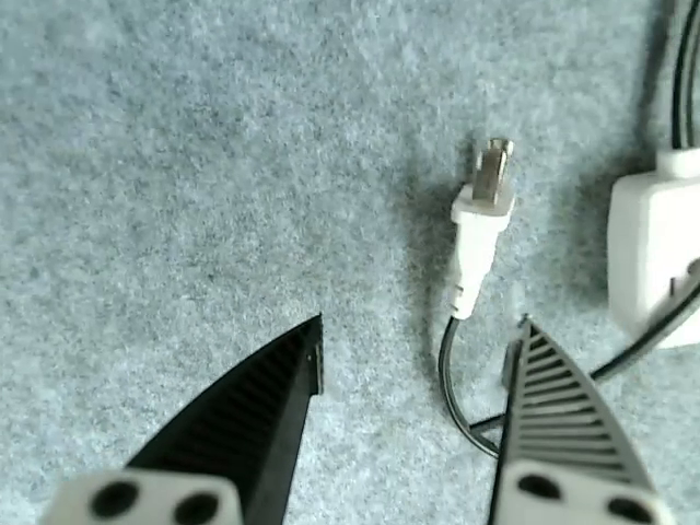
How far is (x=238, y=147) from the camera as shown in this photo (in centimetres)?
14.0

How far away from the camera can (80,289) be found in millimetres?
163

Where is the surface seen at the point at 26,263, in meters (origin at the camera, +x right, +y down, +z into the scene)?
(-0.103, 0.000, 0.158)

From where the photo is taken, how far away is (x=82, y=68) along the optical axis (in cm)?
13.1

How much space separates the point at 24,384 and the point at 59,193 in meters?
0.081

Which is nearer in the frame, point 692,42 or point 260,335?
point 692,42

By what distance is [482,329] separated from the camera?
0.547ft

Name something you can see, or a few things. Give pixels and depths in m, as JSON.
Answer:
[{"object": "white outlet block", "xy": [656, 252], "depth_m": 0.131}, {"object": "white two-prong plug", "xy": [482, 219], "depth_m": 0.131}]

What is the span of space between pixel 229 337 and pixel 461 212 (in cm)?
9.0

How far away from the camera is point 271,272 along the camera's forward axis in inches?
6.24

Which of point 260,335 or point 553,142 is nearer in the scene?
point 553,142

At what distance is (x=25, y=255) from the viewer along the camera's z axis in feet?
0.515

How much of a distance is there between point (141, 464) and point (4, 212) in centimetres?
11.1

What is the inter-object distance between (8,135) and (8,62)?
0.020 meters

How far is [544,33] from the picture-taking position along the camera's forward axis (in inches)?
4.95

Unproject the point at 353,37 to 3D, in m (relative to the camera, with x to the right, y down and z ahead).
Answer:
(0.001, -0.058, 0.127)

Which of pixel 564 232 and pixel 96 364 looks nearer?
pixel 564 232

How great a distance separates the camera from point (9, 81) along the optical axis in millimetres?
132
